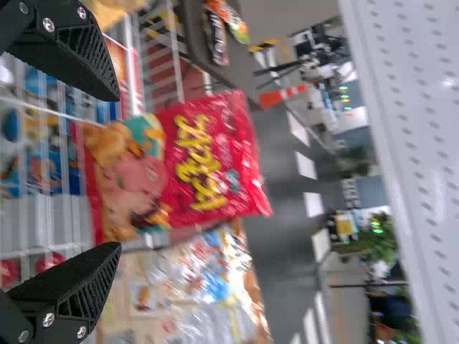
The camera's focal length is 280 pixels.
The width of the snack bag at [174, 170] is 15.7 centimetres.
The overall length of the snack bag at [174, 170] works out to 23.1 centimetres.
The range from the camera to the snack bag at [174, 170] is 35.4 centimetres.
